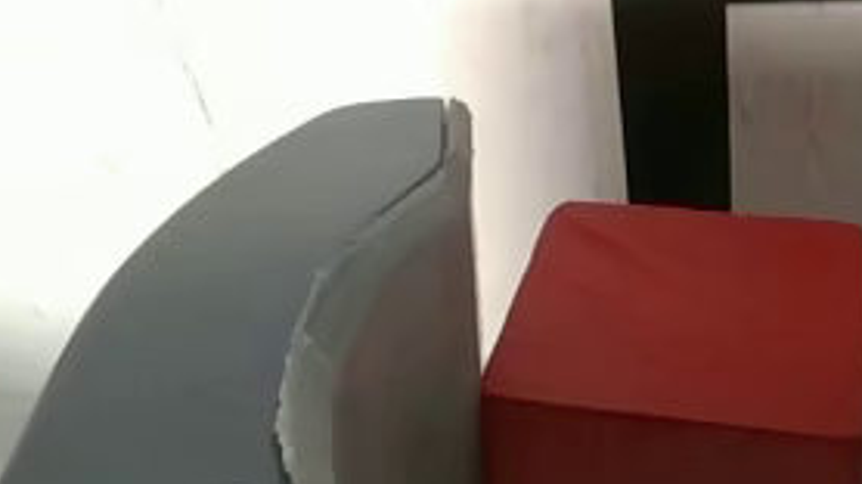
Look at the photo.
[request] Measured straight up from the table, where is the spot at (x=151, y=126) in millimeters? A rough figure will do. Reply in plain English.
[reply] It's 0 millimetres up.
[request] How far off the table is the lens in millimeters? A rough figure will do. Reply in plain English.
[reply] The camera is at 179 millimetres.
